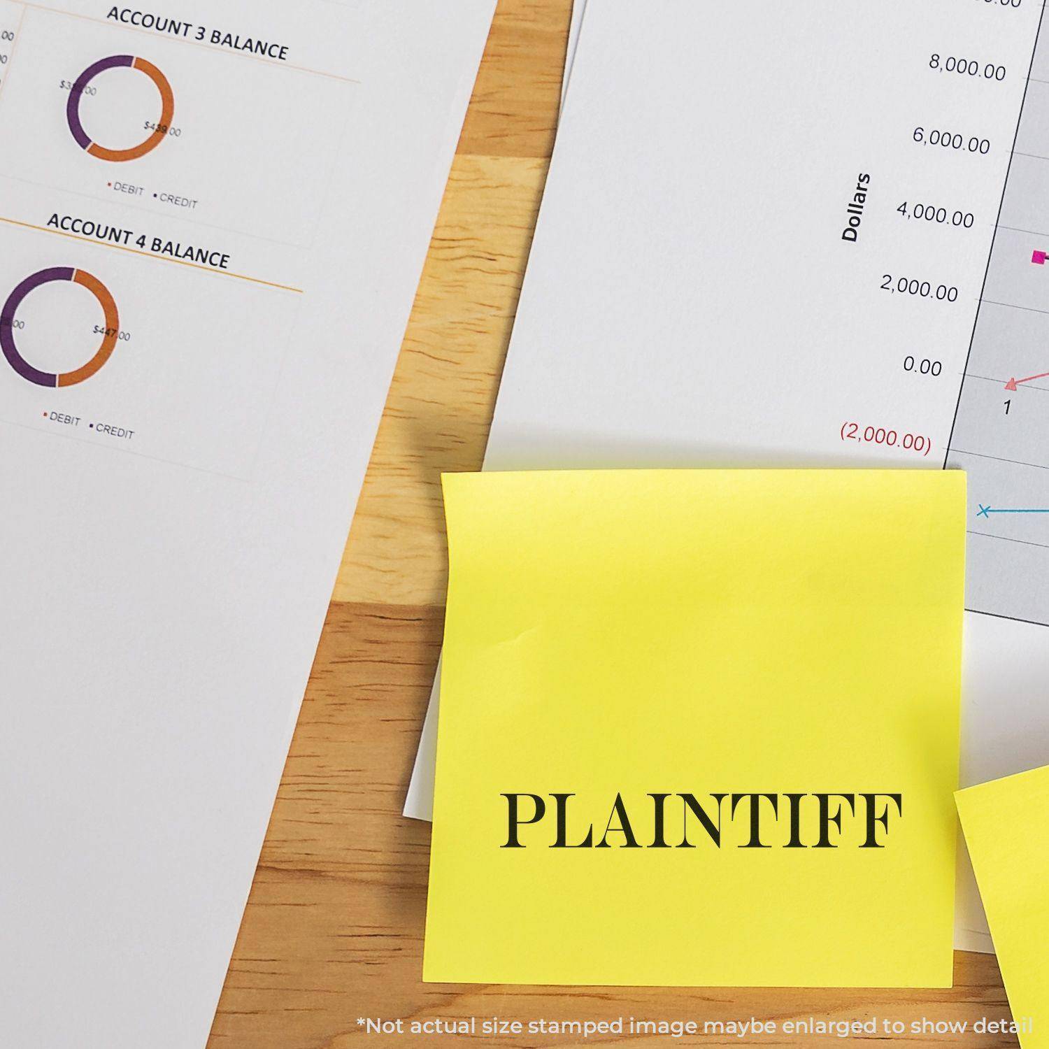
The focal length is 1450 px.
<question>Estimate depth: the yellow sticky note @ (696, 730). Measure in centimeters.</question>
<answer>21.1 cm</answer>
